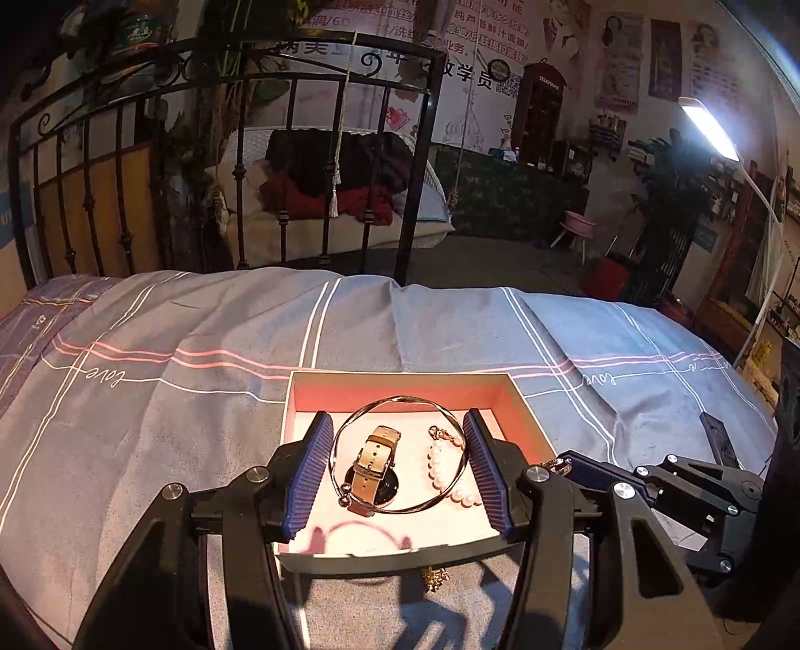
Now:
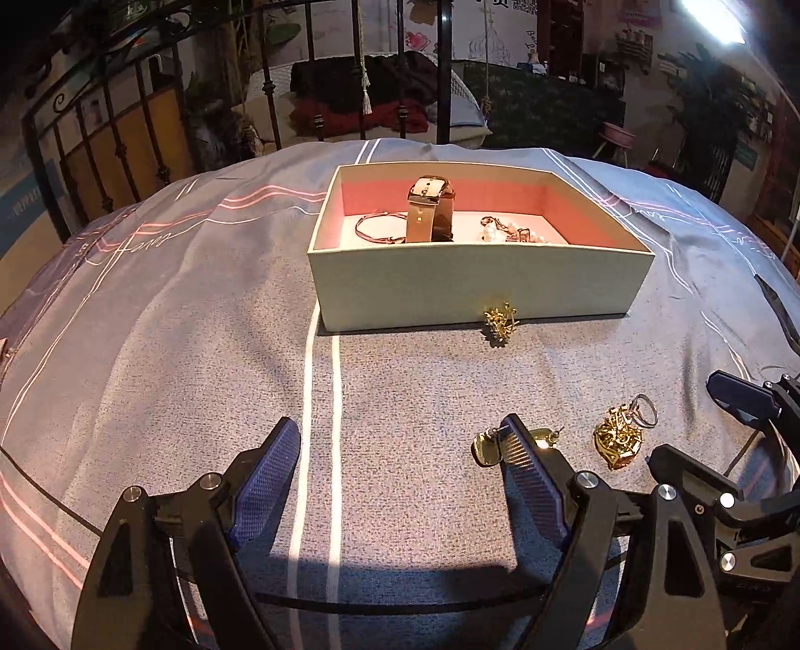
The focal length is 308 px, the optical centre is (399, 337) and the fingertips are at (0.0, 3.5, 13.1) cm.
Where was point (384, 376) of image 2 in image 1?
[338, 618]
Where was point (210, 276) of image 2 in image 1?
[172, 472]
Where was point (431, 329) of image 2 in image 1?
[373, 576]
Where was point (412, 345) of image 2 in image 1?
[358, 593]
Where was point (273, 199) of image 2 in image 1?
[226, 371]
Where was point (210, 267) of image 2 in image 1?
[170, 457]
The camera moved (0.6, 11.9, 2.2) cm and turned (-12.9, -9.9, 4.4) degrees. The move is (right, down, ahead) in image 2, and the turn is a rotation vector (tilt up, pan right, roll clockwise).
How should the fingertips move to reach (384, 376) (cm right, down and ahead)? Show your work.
In image 1: (338, 618)
Lens distortion: too large to triangulate
Depth ≈ 13.9 cm
Right of the camera = (x − centre x) × depth / focal length = (384 − 399) × 13.9 / 308 = -0.7 cm
Down from the camera = (y − centre y) × depth / focal length = (376 − 337) × 13.9 / 308 = 1.8 cm
Offset = (right, down, depth) − fingertips = (-0.7, 1.8, 13.9) − (0.0, 3.5, 13.1) = (-0.7, -1.7, 0.8) cm
Would closing now pinch that exact spot? maybe
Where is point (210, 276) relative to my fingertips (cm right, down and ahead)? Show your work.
In image 1: (172, 472)
Lens distortion: too large to triangulate
Depth ≈ 19.7 cm
Right of the camera ≈ -14.2 cm
Down from the camera ≈ -4.5 cm
Offset = (right, down, depth) − fingertips = (-14.2, -4.5, 19.7) − (0.0, 3.5, 13.1) = (-14.2, -8.0, 6.6) cm
Would closing now pinch that exact spot? no
